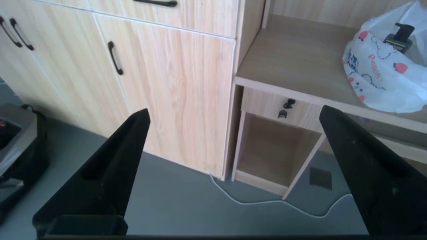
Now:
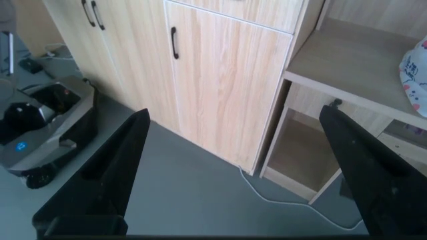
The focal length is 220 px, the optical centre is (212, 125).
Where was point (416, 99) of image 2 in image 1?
[361, 90]
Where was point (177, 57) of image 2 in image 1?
[121, 73]
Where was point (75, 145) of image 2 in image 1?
[21, 183]
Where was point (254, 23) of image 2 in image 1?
[194, 30]
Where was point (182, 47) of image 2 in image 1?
[124, 62]
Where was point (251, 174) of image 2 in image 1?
[222, 179]
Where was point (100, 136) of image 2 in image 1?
[53, 166]
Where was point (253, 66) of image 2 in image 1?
[202, 75]
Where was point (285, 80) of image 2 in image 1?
[237, 85]
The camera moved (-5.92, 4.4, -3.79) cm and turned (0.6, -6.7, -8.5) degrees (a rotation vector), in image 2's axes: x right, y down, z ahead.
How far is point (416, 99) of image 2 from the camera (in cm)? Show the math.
Same point in image 1: (361, 90)
Lens distortion: small
With the camera's turn undone = (361, 90) rotated by (-0.6, 6.7, 8.5) degrees = (406, 116)
Shift in y = 116 − 99 = 17 px
Pixels from centre = 116 − 125 = -9 px
Depth = (focal length × move down − pixels from centre × move ahead) ÷ shift = (220 × 4.4 − (-9) × (-3.79)) ÷ 17 = (968 − 34.11) ÷ 17 = 933.89 ÷ 17 = 54.9 cm
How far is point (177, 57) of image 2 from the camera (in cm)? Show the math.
Same point in image 1: (121, 73)
Lens distortion: small
With the camera's turn undone = (121, 73) rotated by (-0.6, 6.7, 8.5) degrees = (158, 67)
Shift in x = 158 − 177 = -19 px
Pixels from centre = 158 − 212 = -54 px
Depth = (focal length × move right − pixels from centre × move ahead) ÷ shift = (220 × (-5.92) − (-54) × (-3.79)) ÷ (-19) = (-1302.4 − 204.66) ÷ (-19) = -1507.06 ÷ (-19) = 79.3 cm
